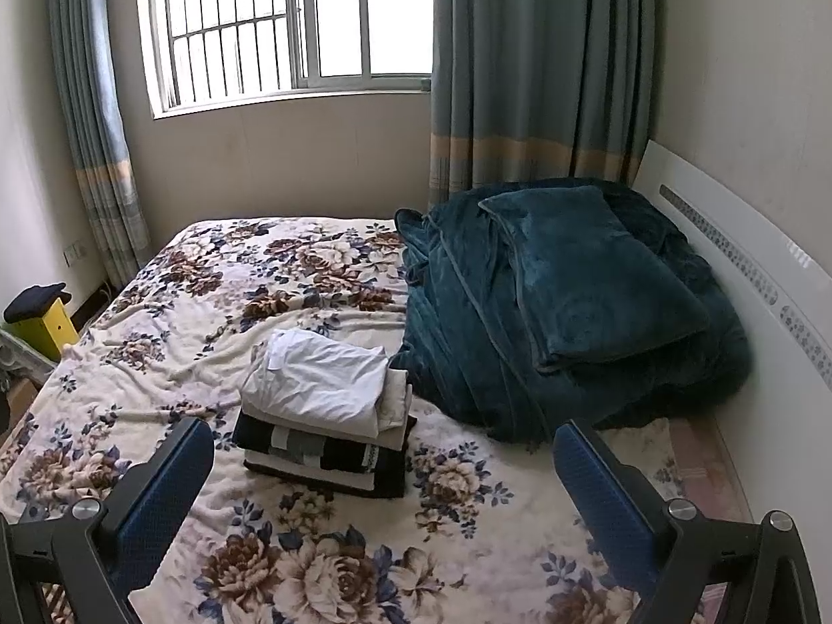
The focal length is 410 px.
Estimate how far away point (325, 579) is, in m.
0.576
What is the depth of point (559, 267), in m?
0.909
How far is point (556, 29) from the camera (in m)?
1.244
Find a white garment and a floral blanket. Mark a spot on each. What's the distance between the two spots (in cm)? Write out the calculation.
White garment: at (317, 381), depth ≈ 71.1 cm
Floral blanket: at (287, 601), depth ≈ 53.3 cm
Difference in the image plane ≈ 36.3 cm
Depth difference = 71.1 - 53.3 = 17.8 cm
Straight-line distance = √(difference in the image plane² + depth difference²) = √(36.3² + 17.8²) = 40.4 cm
